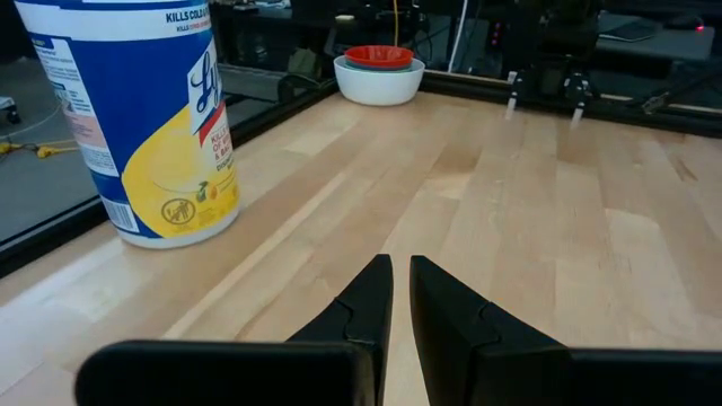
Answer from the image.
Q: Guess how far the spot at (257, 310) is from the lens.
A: 255 mm
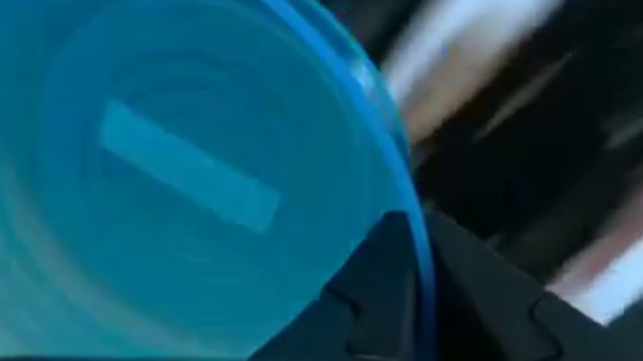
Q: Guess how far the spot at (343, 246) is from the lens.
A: 141 mm
